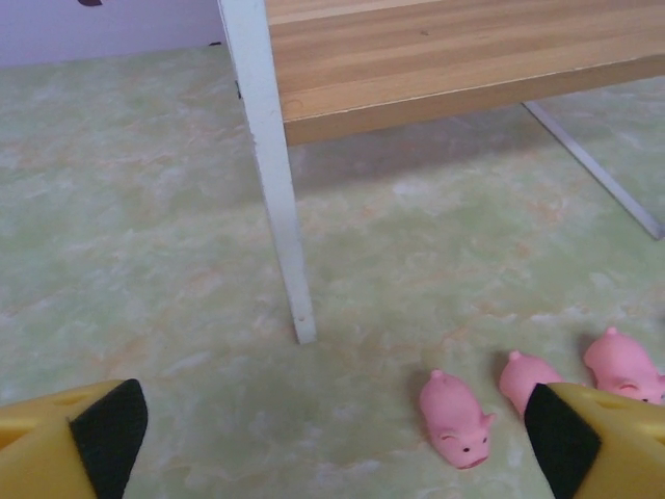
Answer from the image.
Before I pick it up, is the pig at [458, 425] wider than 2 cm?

yes

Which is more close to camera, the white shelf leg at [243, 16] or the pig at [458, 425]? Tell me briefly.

The white shelf leg, it seems.

